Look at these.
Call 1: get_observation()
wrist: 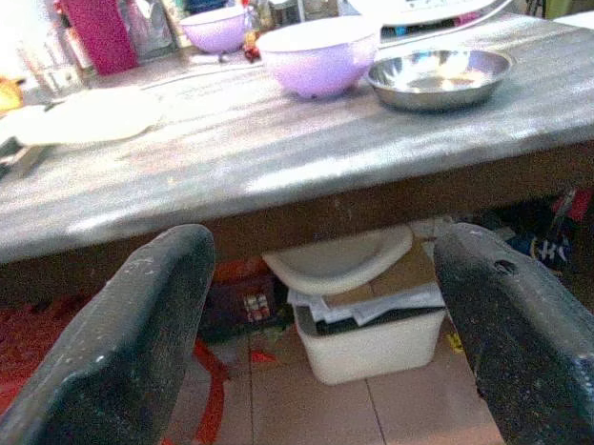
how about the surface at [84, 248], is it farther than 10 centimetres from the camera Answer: Yes
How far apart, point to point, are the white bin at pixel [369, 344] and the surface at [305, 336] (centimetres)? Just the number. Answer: 14.9
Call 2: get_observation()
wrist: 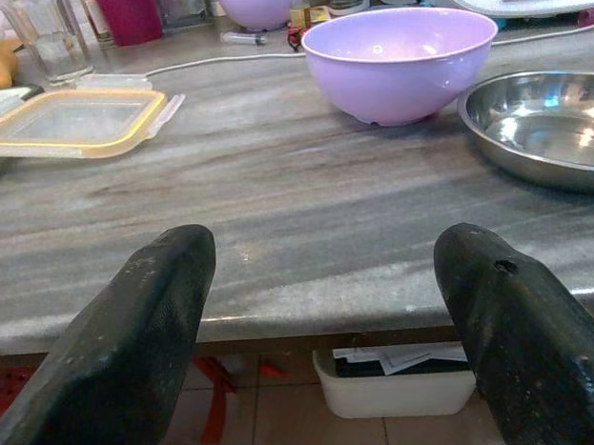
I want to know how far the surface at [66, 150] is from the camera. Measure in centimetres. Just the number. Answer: 28.7
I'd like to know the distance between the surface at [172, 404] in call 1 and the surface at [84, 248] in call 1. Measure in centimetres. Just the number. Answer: 26.0
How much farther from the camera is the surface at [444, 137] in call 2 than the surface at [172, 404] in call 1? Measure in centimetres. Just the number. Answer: 19.6
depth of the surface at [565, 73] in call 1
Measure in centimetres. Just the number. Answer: 38.0
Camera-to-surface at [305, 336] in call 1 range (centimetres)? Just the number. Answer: 81.2
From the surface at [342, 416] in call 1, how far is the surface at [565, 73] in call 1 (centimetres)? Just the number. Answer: 76.7
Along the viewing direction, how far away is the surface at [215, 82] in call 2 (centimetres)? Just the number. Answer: 42.1
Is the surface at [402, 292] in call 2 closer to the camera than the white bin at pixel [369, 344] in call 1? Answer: Yes
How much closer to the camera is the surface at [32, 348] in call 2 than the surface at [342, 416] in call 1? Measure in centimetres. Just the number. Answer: 66.3
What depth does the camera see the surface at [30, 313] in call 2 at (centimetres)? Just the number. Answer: 19.5
